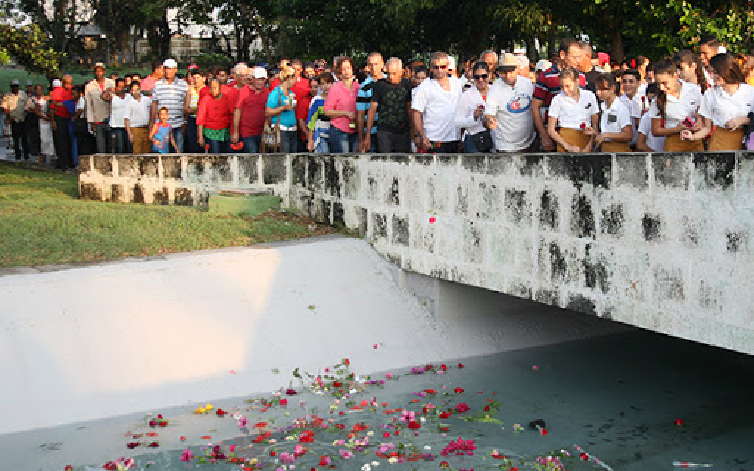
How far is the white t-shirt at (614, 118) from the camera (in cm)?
771.9
